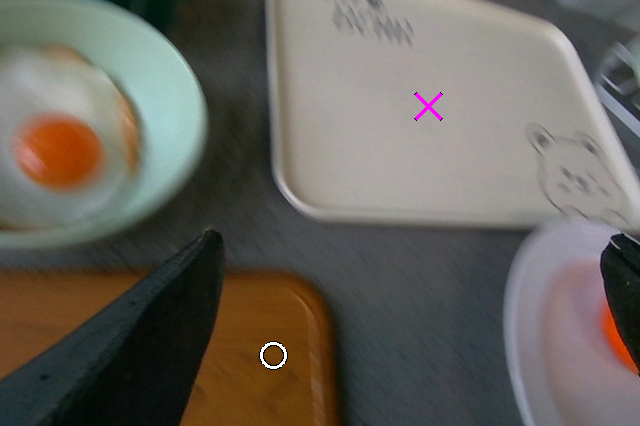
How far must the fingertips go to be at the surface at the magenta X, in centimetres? The surface at the magenta X is 31.9 cm away.
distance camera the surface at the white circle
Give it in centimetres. About 24.0 cm.
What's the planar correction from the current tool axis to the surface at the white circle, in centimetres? 5.6 cm to the left and 14.2 cm down should do it.
